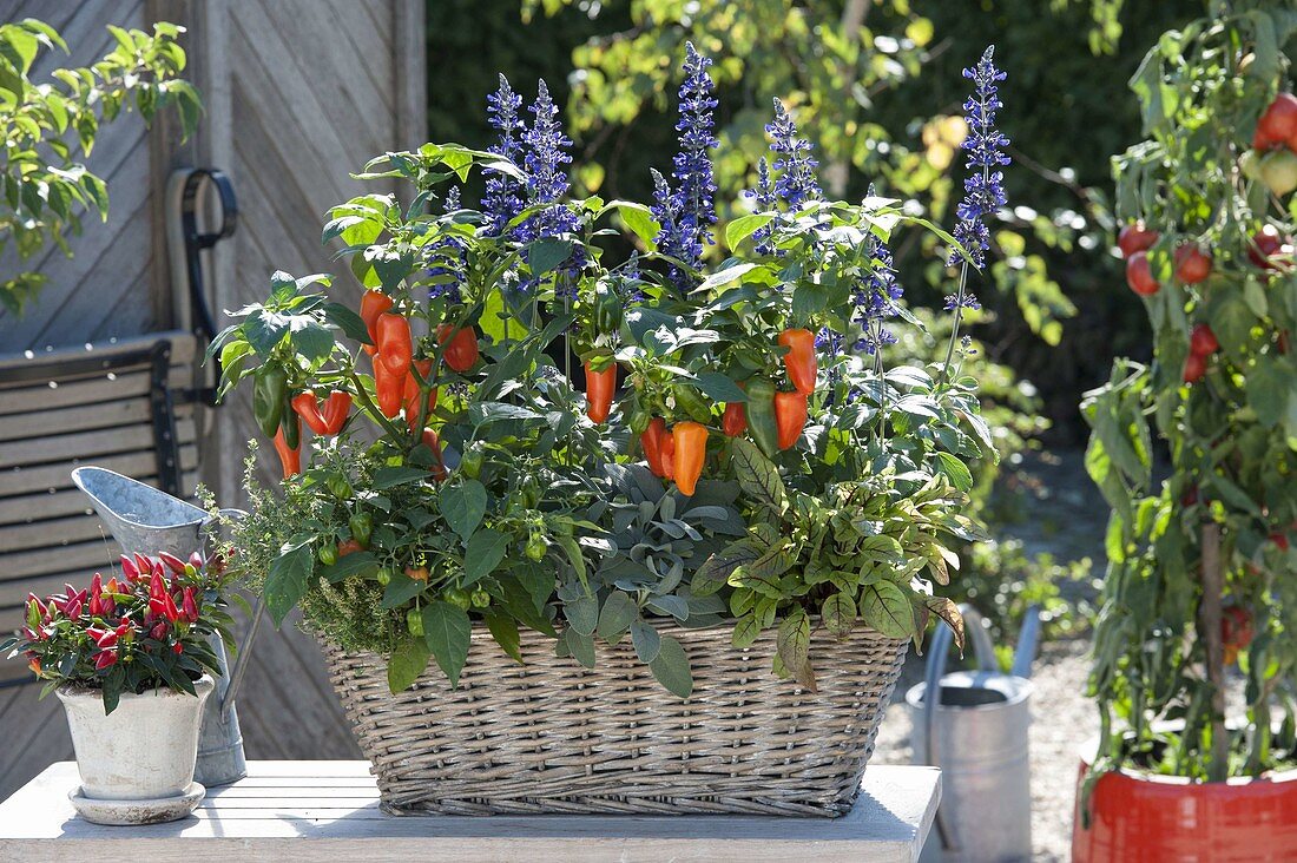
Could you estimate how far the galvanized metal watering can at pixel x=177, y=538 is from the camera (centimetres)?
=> 253 cm
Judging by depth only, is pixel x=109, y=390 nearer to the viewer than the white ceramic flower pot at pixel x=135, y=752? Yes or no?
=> no
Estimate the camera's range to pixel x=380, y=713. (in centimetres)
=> 231 cm
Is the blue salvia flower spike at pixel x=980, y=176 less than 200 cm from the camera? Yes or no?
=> no
